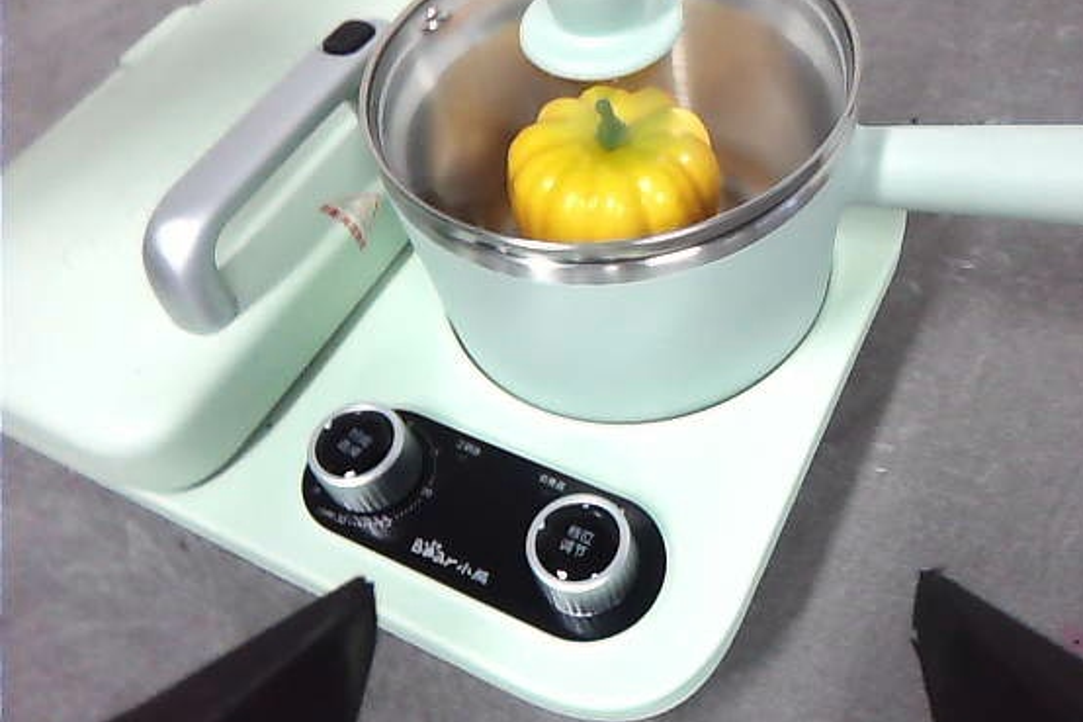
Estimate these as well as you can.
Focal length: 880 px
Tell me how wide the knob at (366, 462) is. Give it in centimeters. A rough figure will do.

Around 3 centimeters

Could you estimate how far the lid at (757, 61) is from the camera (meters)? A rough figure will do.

Around 0.30 meters

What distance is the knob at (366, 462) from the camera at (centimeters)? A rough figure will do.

Around 29 centimeters

